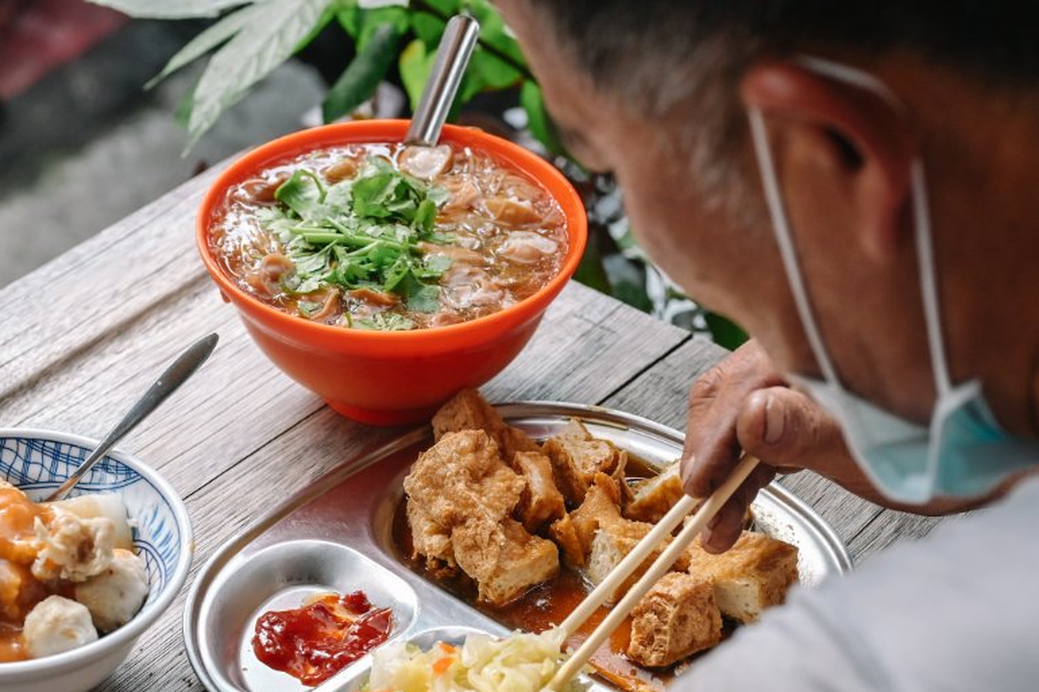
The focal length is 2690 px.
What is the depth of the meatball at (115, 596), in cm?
96.4
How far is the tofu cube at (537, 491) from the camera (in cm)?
107.1
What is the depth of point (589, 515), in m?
1.067
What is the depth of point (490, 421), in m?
1.099
